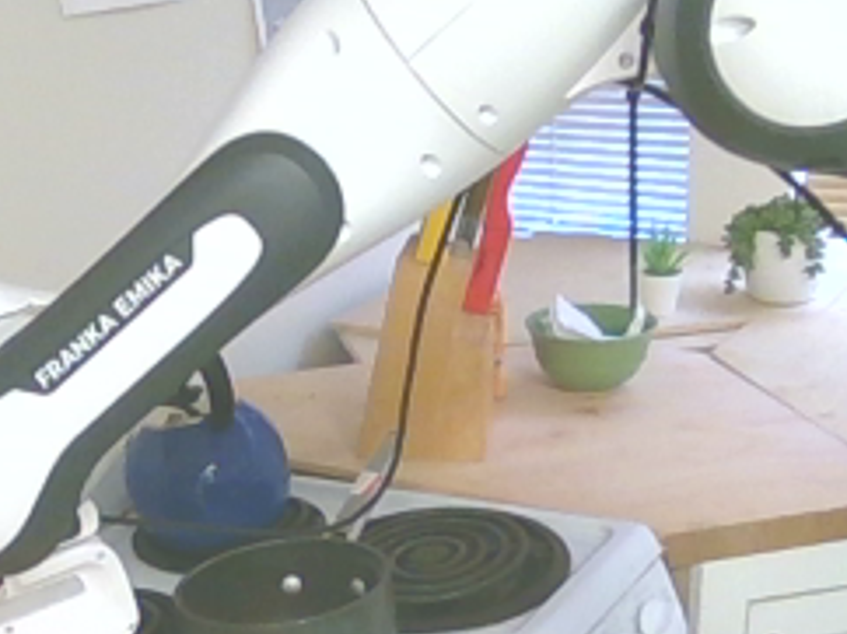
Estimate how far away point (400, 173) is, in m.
0.58
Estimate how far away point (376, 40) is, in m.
0.56
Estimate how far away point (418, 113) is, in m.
0.57
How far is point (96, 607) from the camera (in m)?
0.82
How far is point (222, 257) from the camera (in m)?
0.57
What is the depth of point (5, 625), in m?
0.80
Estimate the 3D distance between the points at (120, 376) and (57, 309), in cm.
3.8
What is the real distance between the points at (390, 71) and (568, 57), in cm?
7.2
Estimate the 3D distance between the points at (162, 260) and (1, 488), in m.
0.12
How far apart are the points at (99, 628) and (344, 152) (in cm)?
35.9
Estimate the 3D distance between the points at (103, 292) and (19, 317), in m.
0.13
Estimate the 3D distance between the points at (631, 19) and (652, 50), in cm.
1.5
